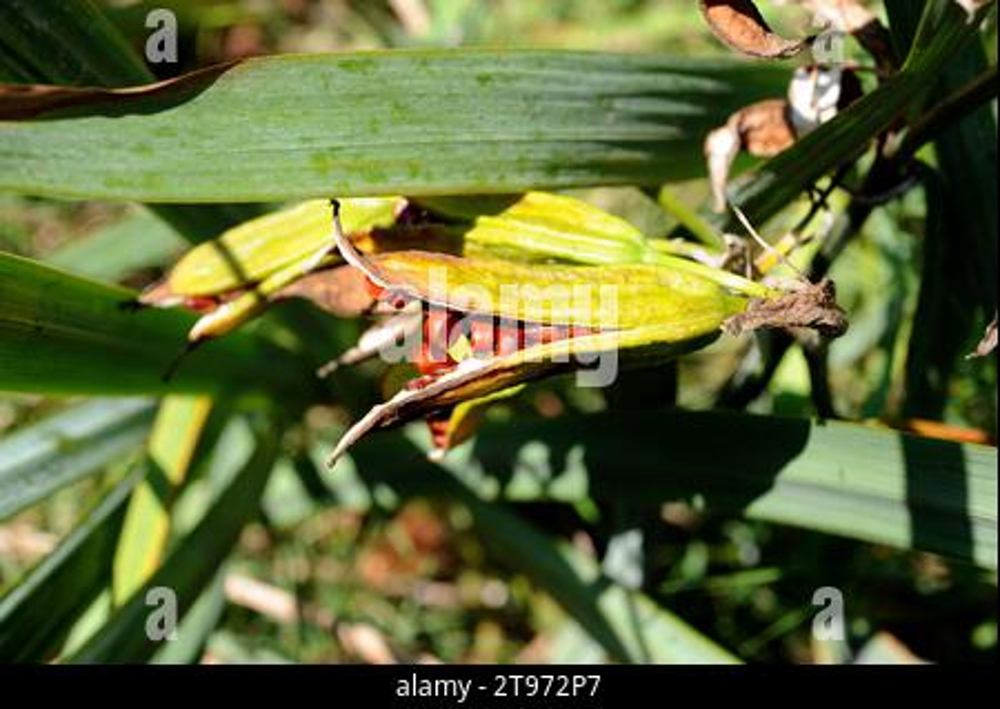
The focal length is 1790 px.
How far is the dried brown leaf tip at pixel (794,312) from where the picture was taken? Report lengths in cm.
24 cm
